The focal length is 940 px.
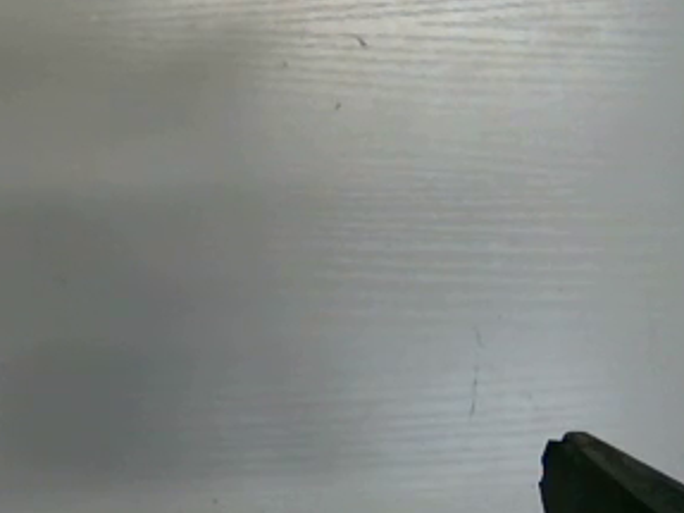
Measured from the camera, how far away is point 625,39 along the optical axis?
30.1 centimetres

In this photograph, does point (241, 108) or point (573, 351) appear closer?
point (241, 108)

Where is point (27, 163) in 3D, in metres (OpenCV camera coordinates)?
(-0.097, -0.029, 0.285)

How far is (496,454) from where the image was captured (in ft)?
1.065

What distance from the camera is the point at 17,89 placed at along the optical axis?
280 mm

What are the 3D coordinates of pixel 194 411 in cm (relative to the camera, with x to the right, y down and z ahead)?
(-4.9, 5.2, 30.8)

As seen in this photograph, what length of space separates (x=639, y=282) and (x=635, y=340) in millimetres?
20

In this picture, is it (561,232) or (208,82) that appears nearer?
(208,82)

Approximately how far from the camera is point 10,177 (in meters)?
0.285

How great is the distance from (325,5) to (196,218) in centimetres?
7.6

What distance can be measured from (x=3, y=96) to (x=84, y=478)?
127mm

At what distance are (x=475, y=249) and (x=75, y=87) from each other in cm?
13.6

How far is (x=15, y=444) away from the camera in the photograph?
302 mm

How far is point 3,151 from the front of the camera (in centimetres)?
28.3

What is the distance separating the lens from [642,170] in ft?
1.019

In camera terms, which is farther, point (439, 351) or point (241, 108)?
point (439, 351)

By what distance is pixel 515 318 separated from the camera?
1.035 ft

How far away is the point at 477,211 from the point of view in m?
0.306

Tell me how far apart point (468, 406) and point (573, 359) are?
3.9cm

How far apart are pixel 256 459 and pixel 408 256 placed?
0.085 metres

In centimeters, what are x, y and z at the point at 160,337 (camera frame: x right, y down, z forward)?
(-5.9, 2.6, 30.1)
